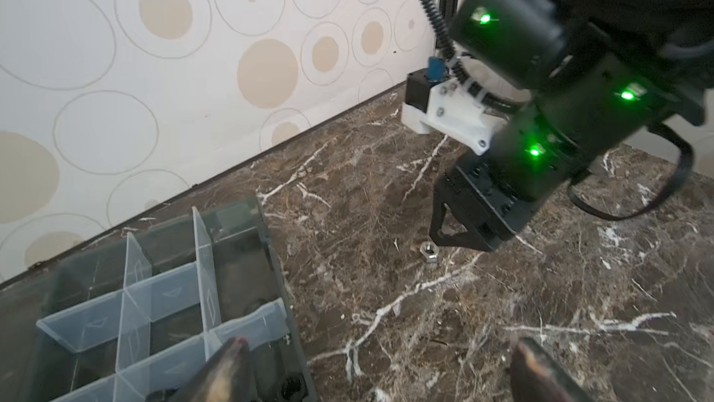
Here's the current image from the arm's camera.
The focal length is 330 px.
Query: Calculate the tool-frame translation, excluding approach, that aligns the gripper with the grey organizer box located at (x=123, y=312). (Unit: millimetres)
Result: 219 millimetres left; 144 millimetres down
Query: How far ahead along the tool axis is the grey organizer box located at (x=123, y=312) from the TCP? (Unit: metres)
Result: 0.136 metres
